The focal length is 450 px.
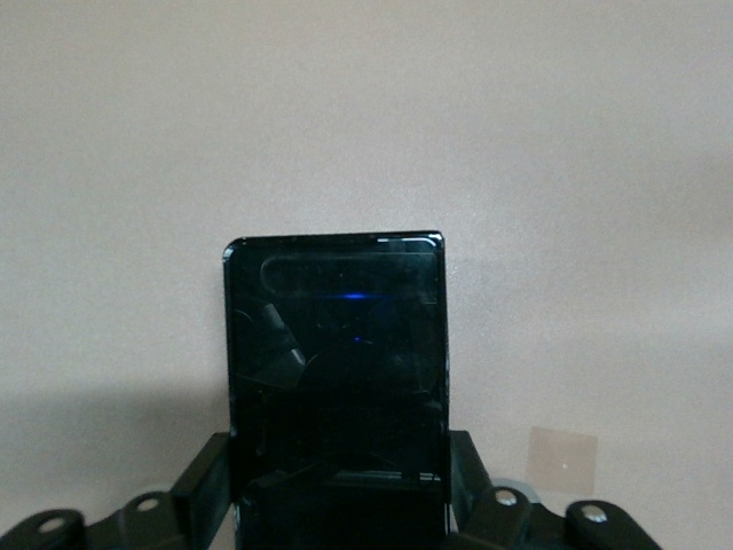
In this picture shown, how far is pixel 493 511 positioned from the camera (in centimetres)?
10.4

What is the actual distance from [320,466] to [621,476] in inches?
5.05

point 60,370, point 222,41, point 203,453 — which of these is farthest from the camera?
point 222,41

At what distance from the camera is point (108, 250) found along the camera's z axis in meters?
0.167

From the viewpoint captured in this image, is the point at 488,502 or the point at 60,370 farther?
the point at 60,370

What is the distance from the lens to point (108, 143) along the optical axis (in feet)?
0.565

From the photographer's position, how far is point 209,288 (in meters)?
0.170

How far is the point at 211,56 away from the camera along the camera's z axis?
0.597 feet

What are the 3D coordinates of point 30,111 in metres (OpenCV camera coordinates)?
(-0.131, -0.065, 0.170)

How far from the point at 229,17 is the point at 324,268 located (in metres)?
0.123

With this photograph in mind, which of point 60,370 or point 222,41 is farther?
point 222,41

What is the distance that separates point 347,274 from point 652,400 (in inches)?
5.75

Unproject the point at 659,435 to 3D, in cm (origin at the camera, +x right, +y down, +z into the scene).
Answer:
(12.3, 6.6, 18.7)

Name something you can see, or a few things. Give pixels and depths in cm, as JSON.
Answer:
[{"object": "slab phone", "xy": [335, 378], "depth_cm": 14.3}]

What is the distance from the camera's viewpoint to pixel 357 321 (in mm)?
144

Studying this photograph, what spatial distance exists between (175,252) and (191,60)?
0.264ft

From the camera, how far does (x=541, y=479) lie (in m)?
0.178

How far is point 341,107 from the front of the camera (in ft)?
0.613
